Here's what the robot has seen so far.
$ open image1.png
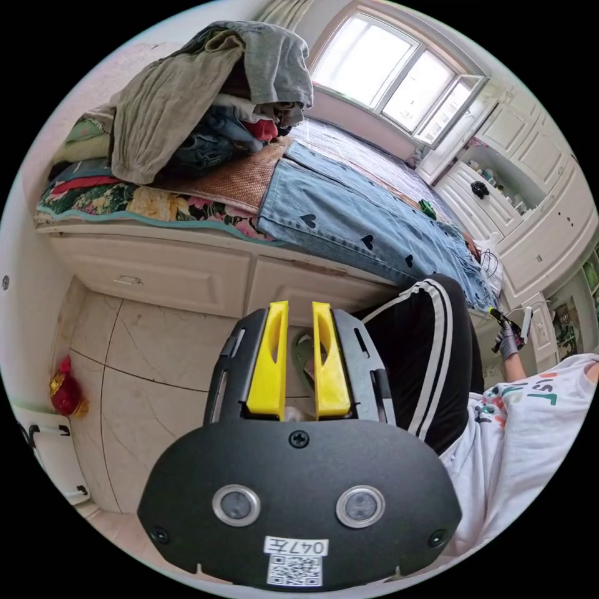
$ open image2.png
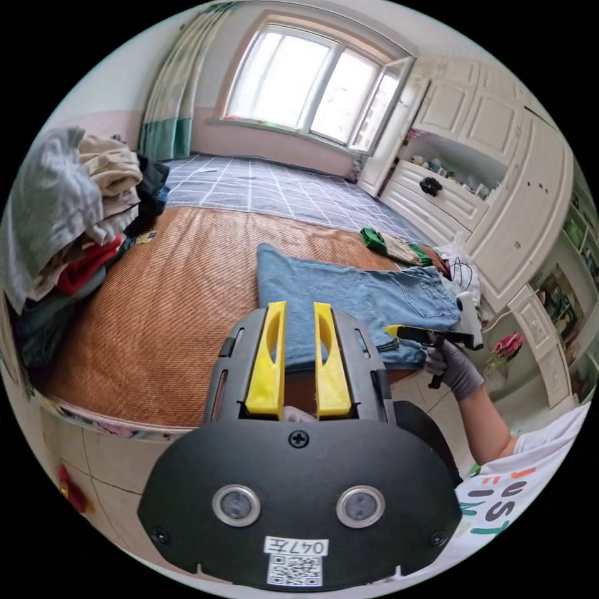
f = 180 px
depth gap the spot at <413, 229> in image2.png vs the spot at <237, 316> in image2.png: 1938 millimetres
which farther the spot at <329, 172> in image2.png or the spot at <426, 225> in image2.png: the spot at <329, 172> in image2.png
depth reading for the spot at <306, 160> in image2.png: 3524 millimetres
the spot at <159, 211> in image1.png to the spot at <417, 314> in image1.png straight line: 1150 millimetres
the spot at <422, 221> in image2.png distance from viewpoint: 2430 millimetres
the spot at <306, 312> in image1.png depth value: 1116 millimetres
